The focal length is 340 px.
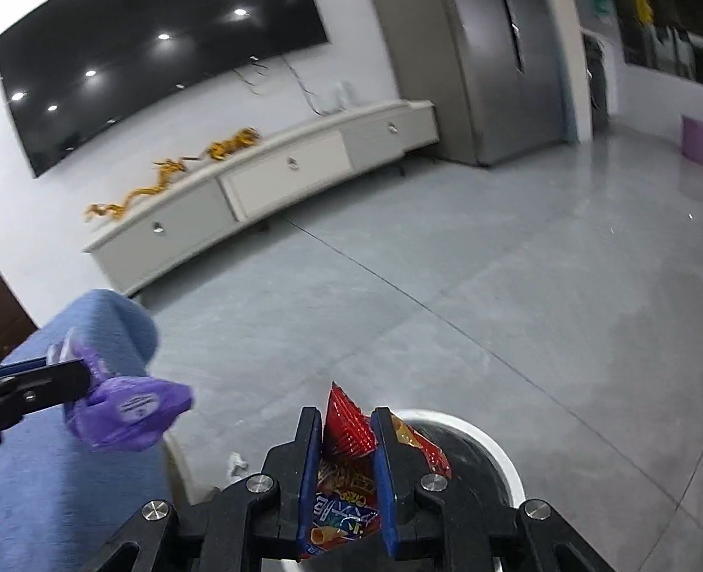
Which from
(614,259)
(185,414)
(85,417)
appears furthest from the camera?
(614,259)

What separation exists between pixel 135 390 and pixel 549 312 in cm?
86.2

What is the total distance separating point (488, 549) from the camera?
49mm

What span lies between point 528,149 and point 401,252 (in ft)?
4.124

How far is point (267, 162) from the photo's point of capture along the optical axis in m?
1.355

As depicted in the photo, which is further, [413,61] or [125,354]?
[413,61]

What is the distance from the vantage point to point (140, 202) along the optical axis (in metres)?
1.237

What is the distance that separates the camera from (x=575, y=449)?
467mm

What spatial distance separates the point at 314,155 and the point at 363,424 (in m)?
1.493

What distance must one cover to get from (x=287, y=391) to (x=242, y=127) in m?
1.308

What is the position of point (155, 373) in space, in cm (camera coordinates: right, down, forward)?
(-62.9, 26.1, 93.9)

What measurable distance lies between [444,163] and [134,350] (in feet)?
6.004

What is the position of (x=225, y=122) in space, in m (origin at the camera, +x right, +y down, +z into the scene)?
(-0.587, -0.797, 1.426)

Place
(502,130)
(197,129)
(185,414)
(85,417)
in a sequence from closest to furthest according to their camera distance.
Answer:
(85,417)
(185,414)
(197,129)
(502,130)

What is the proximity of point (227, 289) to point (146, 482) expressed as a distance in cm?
107.3

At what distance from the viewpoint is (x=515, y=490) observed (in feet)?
0.819

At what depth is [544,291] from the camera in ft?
2.677

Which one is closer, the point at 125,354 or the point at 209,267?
the point at 125,354

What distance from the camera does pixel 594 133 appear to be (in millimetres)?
2033

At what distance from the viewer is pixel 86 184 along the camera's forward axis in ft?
3.823

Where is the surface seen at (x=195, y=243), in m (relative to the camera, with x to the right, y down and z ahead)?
(-0.649, -0.191, 1.324)

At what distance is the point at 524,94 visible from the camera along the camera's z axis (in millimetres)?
1504

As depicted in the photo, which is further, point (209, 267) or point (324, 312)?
point (209, 267)
